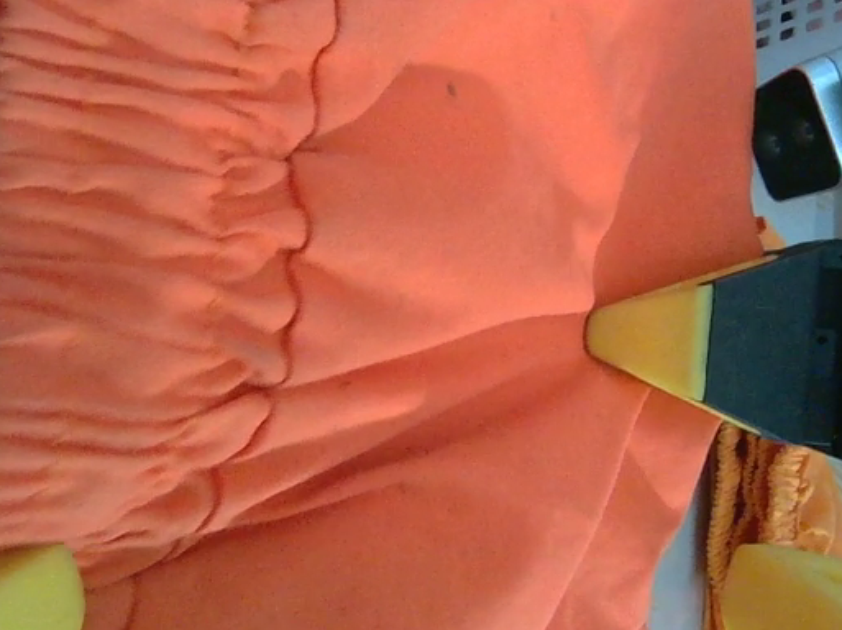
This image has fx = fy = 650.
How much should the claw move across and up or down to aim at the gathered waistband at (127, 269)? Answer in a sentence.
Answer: The lateral and vertical move bringing the gripper in line with the gathered waistband at (127, 269) is 3.7 cm to the left and 4.3 cm up.
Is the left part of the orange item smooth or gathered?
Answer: Gathered and puckered
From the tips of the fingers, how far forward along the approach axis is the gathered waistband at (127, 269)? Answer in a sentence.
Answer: Along the tool axis, the gathered waistband at (127, 269) sits beyond the tool tip by 1.4 cm.
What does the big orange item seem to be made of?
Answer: Woven fabric
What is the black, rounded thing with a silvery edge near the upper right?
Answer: It looks like the camera end of a device, with two round lenses on a glossy black face.
